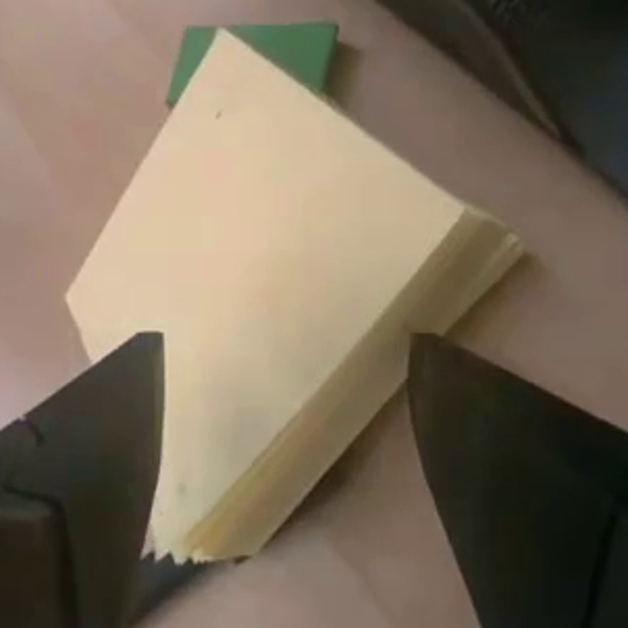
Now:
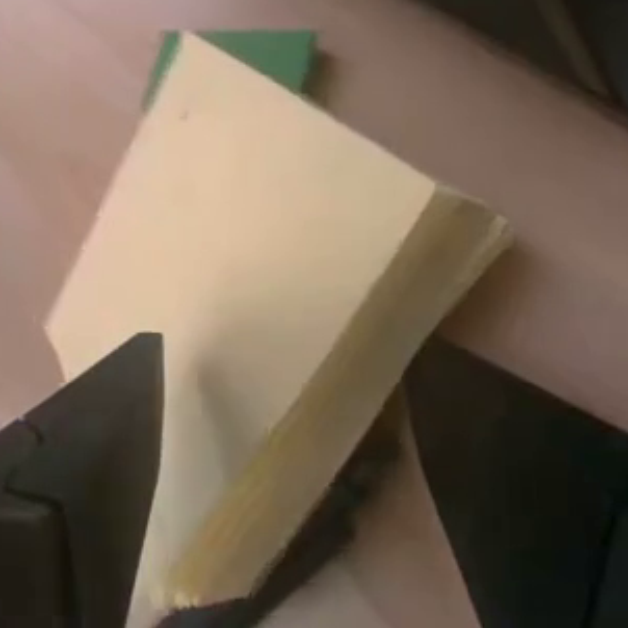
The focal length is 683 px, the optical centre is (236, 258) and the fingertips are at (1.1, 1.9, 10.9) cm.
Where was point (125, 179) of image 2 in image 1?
[152, 164]
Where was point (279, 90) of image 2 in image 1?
[311, 97]
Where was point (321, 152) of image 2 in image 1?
[353, 166]
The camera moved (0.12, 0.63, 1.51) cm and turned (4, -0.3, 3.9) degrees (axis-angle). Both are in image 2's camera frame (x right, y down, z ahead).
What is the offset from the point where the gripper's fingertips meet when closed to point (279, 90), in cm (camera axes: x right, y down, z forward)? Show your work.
Same point in image 1: (311, 97)
Lens distortion: small
Without the rotation = (311, 97) rotated by (-4, 0.3, -3.9) degrees = (304, 142)
Shift in y = 142 - 90 = 52 px
Pixels from centre = 142 - 258 = -116 px
Depth = (focal length * move down - pixels from centre * move ahead) / shift = (683 * 0.63 - (-116) * 1.51) / 52 = (430.29 - (-175.16)) / 52 = 605.45 / 52 = 11.6 cm
Right of the camera = (x - centre x) * depth / focal length = (279 - 236) * 11.6 / 683 = 0.7 cm
Down from the camera = (y - centre y) * depth / focal length = (90 - 258) * 11.6 / 683 = -2.9 cm
From the fingertips = (right, down, depth) - fingertips = (0.7, -2.9, 11.6) - (1.1, 1.9, 10.9) = (-0.4, -4.8, 0.7) cm
Between the fingers? no
